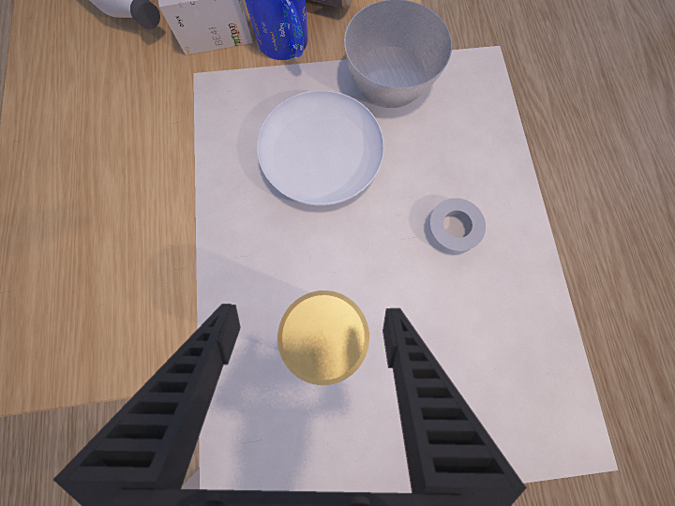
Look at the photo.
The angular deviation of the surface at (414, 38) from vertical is 21 degrees.
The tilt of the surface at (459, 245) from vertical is 90 degrees.
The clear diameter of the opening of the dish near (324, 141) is 0.14 metres.
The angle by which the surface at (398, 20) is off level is 74 degrees.
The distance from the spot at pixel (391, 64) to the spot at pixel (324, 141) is 0.14 metres.
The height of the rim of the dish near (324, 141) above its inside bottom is 0.02 metres.
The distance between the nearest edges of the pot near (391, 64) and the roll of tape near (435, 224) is 0.13 metres.
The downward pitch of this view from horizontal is 77 degrees.
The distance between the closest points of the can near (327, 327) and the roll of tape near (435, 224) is 0.12 metres.
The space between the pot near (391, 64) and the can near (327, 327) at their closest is 0.24 metres.
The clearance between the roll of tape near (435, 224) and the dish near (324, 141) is 0.08 metres.
